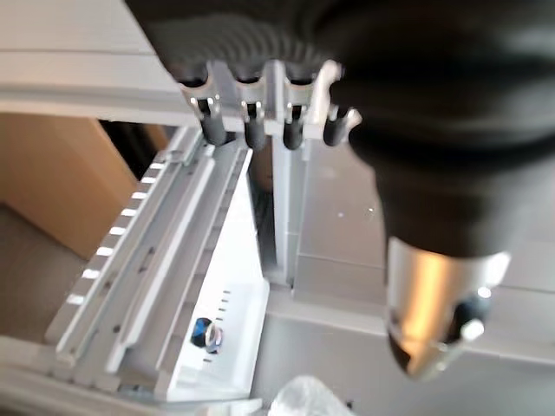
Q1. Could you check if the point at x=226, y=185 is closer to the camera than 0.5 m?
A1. yes

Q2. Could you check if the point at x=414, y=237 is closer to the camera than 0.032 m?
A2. no

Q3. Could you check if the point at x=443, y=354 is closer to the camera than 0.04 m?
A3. no

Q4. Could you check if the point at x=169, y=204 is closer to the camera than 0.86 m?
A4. yes

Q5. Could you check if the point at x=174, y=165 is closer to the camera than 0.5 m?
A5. yes

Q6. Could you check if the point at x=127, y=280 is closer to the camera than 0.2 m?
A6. no

